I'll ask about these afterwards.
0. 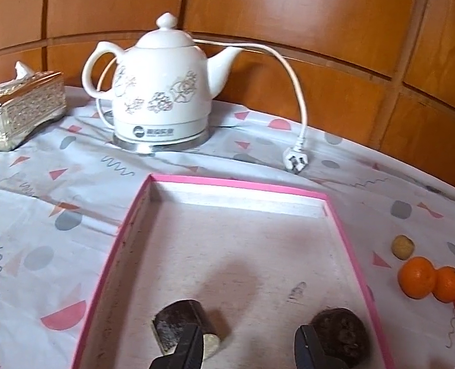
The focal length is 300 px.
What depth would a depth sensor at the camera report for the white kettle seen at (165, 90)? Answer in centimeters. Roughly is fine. 37 cm.
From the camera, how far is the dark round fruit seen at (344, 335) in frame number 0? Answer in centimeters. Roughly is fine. 16 cm.
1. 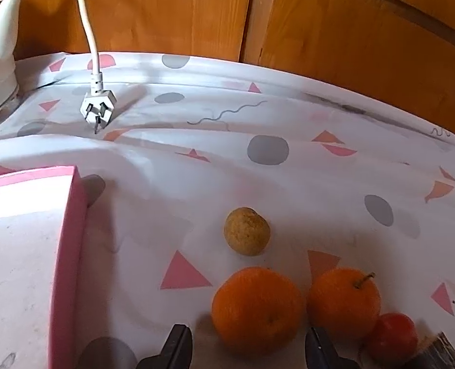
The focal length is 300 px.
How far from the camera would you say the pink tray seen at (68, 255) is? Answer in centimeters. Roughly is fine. 13 cm.
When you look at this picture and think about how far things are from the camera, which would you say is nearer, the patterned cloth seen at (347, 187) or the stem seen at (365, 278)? The stem.
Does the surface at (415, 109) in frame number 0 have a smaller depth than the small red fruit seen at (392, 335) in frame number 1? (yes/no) No.
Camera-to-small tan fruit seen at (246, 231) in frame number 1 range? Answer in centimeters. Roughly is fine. 16 cm.
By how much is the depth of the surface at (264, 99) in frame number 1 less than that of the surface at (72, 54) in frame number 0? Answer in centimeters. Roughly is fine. 28 cm.
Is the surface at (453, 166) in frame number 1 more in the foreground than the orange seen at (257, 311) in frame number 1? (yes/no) No.
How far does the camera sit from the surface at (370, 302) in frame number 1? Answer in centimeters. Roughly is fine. 12 cm.
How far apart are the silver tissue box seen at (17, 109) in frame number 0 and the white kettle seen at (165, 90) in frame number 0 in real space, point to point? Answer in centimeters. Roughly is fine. 28 cm.
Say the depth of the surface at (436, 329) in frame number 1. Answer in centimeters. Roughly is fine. 14 cm.
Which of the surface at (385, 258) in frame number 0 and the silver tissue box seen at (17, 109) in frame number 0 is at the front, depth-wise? The surface at (385, 258) in frame number 0.
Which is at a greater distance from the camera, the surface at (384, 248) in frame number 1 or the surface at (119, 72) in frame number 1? The surface at (119, 72) in frame number 1.
